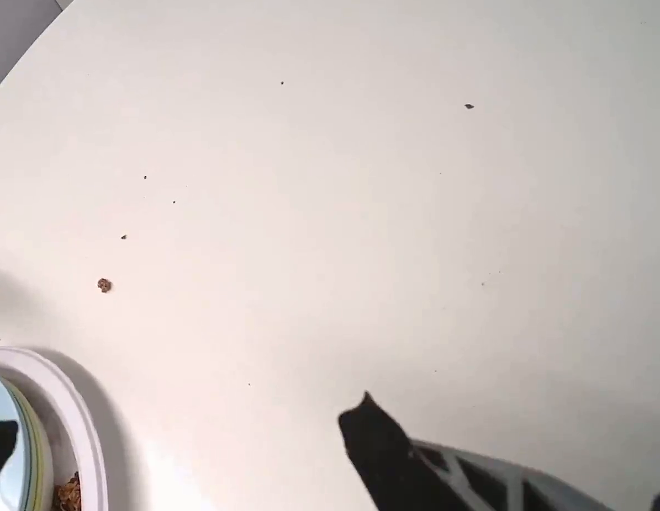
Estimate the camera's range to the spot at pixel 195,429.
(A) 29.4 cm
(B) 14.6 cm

(A) 29.4 cm

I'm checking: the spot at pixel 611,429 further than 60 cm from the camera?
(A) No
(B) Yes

(A) No

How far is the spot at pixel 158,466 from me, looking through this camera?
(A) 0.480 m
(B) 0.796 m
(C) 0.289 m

(C) 0.289 m

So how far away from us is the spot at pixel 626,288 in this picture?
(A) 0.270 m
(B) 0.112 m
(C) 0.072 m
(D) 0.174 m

(A) 0.270 m

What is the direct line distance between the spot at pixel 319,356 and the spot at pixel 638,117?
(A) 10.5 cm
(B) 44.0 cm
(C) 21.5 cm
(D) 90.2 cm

(C) 21.5 cm

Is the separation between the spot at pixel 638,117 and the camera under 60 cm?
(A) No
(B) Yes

(B) Yes

